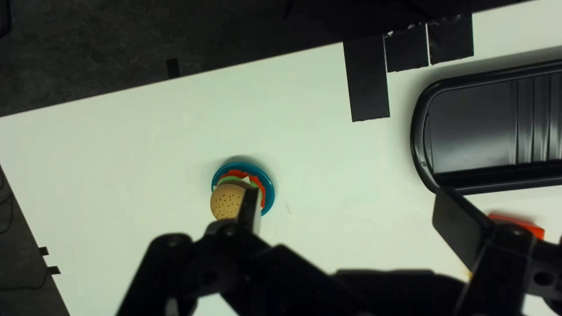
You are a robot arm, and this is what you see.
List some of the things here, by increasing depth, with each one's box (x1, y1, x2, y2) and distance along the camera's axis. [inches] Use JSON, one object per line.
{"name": "black tray", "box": [411, 60, 562, 194], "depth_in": 16.0}
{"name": "toy hamburger", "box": [210, 162, 274, 220], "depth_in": 17.4}
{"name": "blue plate", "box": [211, 162, 275, 216], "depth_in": 18.6}

